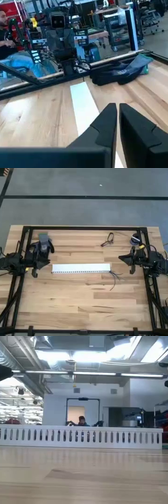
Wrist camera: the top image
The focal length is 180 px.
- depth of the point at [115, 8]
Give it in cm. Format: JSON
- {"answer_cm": 371}
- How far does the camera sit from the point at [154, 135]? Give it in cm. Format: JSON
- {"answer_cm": 6}
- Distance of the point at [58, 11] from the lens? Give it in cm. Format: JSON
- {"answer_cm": 57}
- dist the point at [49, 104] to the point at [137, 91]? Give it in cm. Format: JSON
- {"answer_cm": 28}
